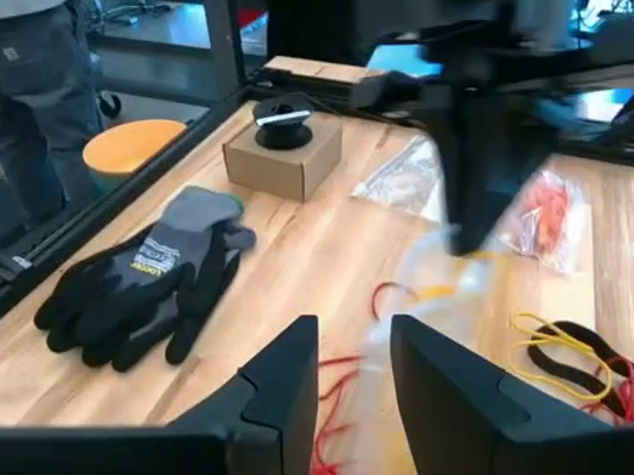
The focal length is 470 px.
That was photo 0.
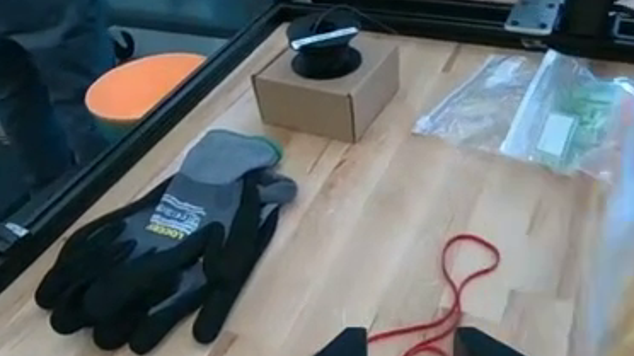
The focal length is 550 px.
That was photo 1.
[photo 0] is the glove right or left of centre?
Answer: left
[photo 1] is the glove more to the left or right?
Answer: left
